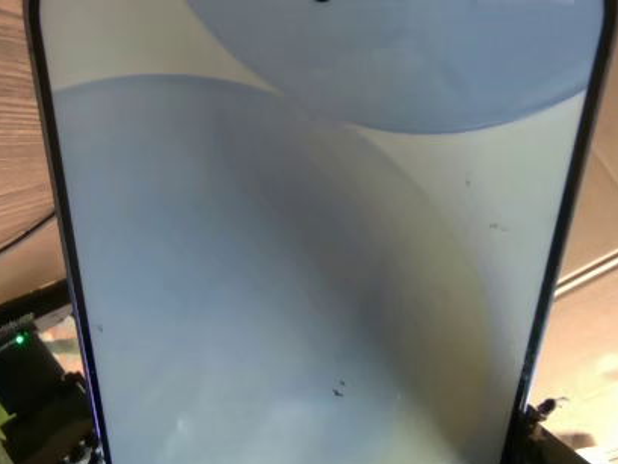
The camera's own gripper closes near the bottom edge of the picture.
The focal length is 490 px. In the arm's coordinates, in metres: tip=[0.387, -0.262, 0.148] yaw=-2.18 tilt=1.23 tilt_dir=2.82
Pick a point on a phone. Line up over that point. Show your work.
Phone: pixel (319, 151)
Where the gripper would land: (280, 446)
Error right in the picture: about 0.035 m
Error up in the picture: about 0.027 m
Picture right, in the arm's axes = (cos(yaw), sin(yaw)) = (cos(-2.18), sin(-2.18)) = (-0.572, -0.820)
Picture up, in the arm's axes = (-sin(yaw), cos(yaw)) = (0.820, -0.572)
Move = error right * picture right + error up * picture up = 0.035 * (-0.572, -0.820) + 0.027 * (0.820, -0.572) = (0.002, -0.044) m
Goal = tip + move = (0.387, -0.262) + (0.002, -0.044) = (0.389, -0.306) m
Distance to move = sqrt(0.002^2 + (-0.044)^2) = 0.044 m
Already lined up (within 0.02 m)? 0.044 >= 0.02, so no
